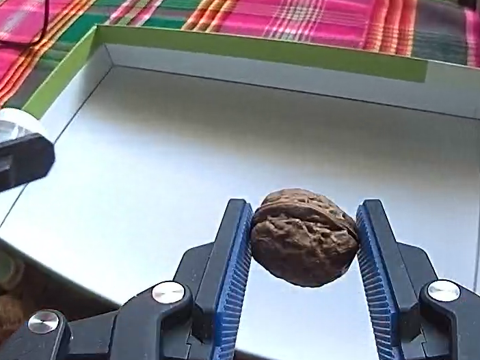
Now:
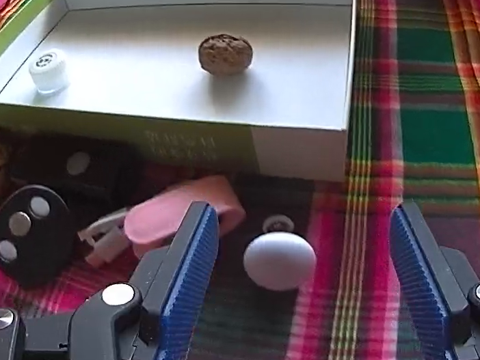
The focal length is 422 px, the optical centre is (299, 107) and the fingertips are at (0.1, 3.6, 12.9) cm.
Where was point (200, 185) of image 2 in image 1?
out of view
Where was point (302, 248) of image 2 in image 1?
out of view
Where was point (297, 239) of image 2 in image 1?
out of view
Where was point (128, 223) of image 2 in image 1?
out of view
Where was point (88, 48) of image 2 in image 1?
[135, 136]
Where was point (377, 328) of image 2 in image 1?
out of view
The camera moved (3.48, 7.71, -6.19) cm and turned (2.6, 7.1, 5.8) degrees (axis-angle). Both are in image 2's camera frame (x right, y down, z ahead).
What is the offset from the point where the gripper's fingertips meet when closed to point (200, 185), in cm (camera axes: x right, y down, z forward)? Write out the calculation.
Same point in image 1: out of view, so can't triangulate
Estimated depth ~ 16.2 cm
Right of the camera = (x - centre x) * depth / focal length = (200 - 299) * 16.2 / 422 = -3.8 cm
Down from the camera = (y - centre y) * depth / focal length = (185 - 107) * 16.2 / 422 = 3.0 cm
Offset = (right, down, depth) - fingertips = (-3.8, 3.0, 16.2) - (0.1, 3.6, 12.9) = (-3.9, -0.6, 3.3) cm
If I closed now, would that point be between the fingertips? no
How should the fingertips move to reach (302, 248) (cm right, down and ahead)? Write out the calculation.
Same point in image 1: out of view, so can't triangulate
Estimated depth ~ 14.2 cm
Right of the camera ~ 0.1 cm
Down from the camera ~ 4.9 cm
Offset = (right, down, depth) - fingertips = (0.1, 4.9, 14.2) - (0.1, 3.6, 12.9) = (0.0, 1.3, 1.3) cm
If I closed now, would that point be between the fingertips? maybe
